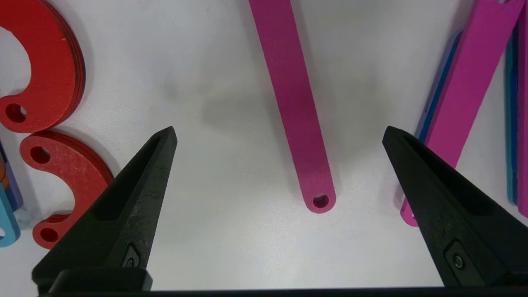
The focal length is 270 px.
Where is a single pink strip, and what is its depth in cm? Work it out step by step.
Position in the image: (297, 107)
Opposite edges: (278, 108), (313, 99)
Apparent size = √((313 − 278)² + (108 − 99)²) = 36 px
True size ≈ 1.8 cm
Distance = focal length × true size ÷ apparent size = 270 × 1.8 ÷ 36 = 13.5 cm
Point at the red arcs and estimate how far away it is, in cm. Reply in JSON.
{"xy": [62, 82], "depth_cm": 12.7}
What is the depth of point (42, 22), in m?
0.12
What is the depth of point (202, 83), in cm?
13.6
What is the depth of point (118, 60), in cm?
13.2
